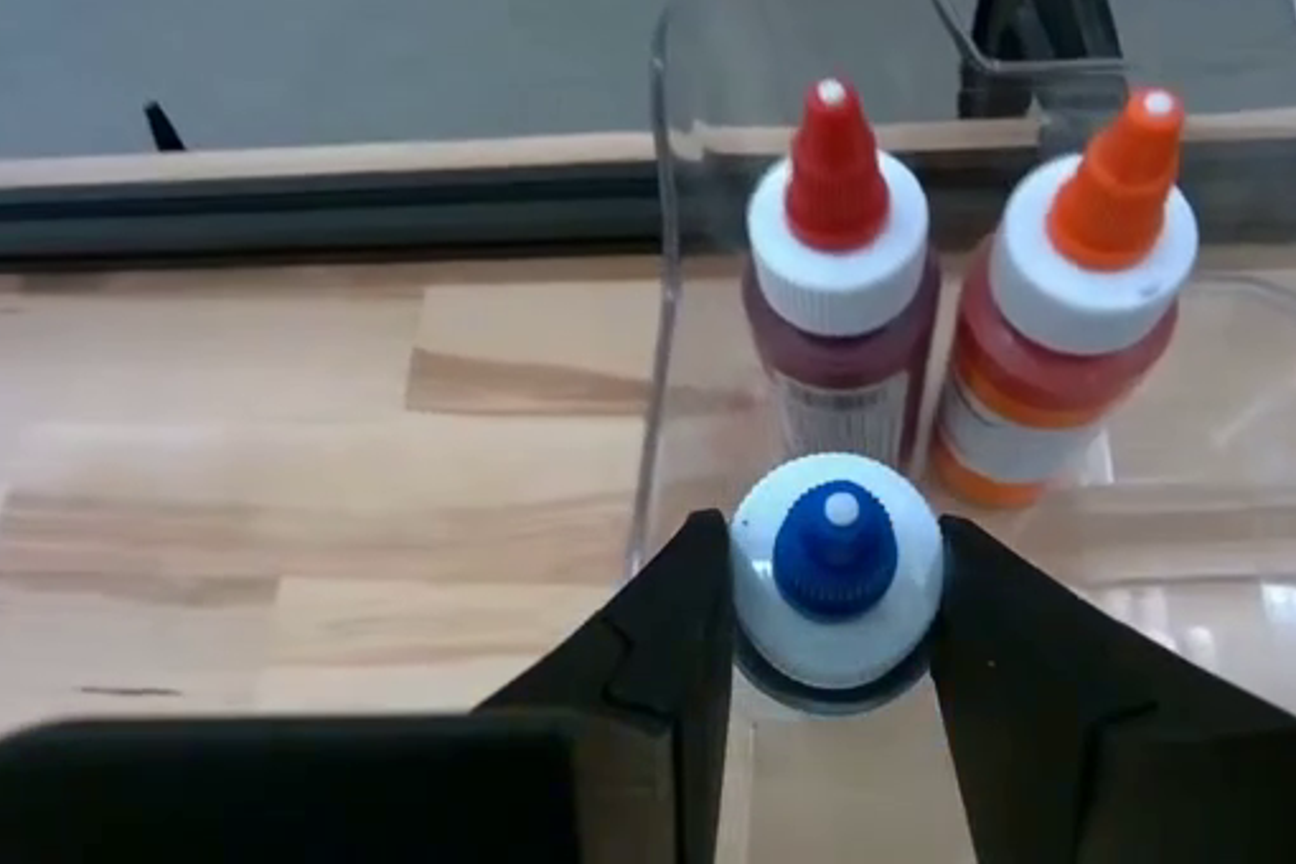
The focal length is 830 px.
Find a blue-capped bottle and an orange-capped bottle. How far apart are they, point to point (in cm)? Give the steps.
Blue-capped bottle: at (829, 567), depth ≈ 8.9 cm
Orange-capped bottle: at (1071, 303), depth ≈ 11.7 cm
Gap across the image ≈ 4.9 cm
Depth gap = 11.7 − 8.9 = 2.8 cm
Distance = √(gap across the image² + depth gap²) = √(4.9² + 2.8²) = 5.6 cm
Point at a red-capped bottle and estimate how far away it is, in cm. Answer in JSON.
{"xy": [839, 283], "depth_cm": 12.2}
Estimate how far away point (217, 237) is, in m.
0.248
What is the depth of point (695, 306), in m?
0.237
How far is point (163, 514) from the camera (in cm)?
23.1
